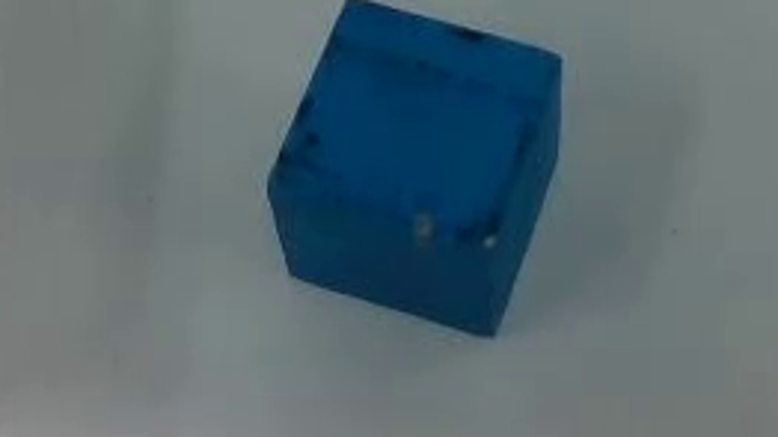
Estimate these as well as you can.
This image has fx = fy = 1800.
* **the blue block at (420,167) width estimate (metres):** 0.059
